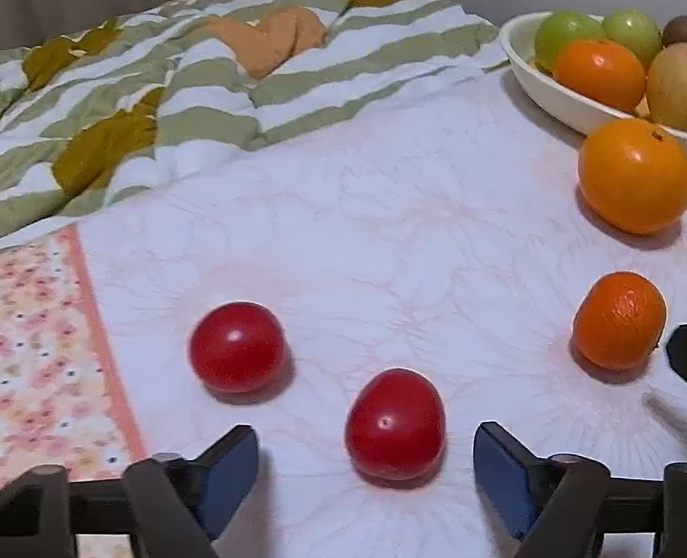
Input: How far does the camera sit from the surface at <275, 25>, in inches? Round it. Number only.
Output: 34
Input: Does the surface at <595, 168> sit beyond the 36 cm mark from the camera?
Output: No.
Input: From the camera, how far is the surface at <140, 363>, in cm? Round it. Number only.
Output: 20
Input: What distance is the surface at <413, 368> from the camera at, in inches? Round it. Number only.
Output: 8
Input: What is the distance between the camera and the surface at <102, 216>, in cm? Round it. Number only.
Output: 26
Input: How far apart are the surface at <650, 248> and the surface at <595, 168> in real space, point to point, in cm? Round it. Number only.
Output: 5
